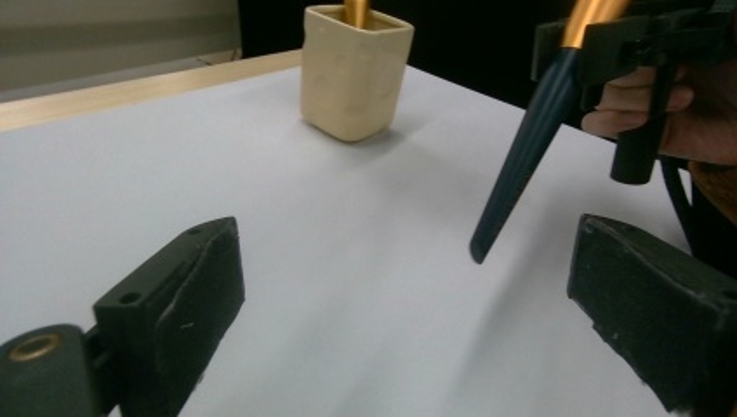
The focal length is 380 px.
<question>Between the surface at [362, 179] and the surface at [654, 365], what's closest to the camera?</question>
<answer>The surface at [654, 365]</answer>
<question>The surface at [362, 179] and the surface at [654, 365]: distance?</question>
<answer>27.7 cm</answer>
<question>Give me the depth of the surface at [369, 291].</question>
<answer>23.9 cm</answer>
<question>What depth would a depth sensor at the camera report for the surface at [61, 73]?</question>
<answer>124.9 cm</answer>
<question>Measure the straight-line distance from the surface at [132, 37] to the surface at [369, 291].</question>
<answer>157.6 cm</answer>
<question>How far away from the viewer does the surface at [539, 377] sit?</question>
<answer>21.2 cm</answer>
